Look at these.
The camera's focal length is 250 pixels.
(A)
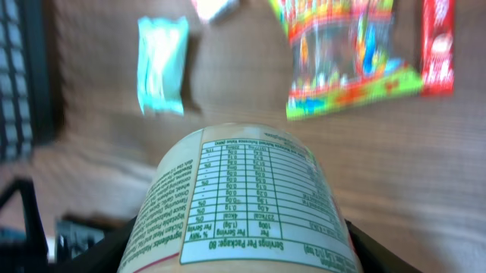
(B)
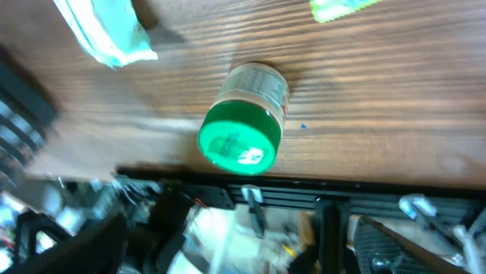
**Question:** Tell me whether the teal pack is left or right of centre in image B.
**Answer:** right

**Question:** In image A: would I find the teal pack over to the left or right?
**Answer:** left

